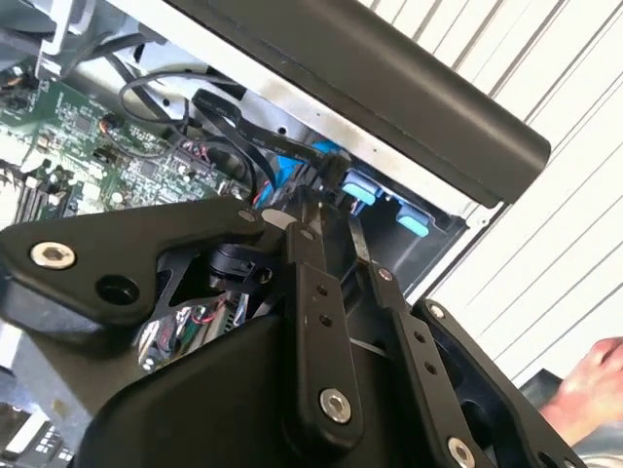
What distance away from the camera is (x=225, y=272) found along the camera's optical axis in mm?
106

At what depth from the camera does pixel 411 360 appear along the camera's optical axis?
0.084m

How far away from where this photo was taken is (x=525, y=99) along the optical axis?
30.5cm

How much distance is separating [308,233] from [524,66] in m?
0.268

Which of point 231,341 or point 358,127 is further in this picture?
point 358,127

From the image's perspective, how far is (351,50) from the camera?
146 mm

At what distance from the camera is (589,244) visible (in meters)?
0.361

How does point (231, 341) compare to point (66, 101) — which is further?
point (66, 101)

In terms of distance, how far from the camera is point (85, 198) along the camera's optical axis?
1.118ft

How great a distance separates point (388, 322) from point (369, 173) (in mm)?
101

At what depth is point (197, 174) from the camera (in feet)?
1.075

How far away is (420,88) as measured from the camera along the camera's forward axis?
15.2 centimetres

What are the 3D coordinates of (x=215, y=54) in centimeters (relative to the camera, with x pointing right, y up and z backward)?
(-3.7, 6.9, -14.9)

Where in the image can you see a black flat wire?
(235,121)

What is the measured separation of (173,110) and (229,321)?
179 millimetres

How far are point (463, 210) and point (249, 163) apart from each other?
0.647 ft

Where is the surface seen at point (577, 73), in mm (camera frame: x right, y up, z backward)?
(207, 123, -295)

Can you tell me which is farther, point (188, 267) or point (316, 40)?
point (316, 40)
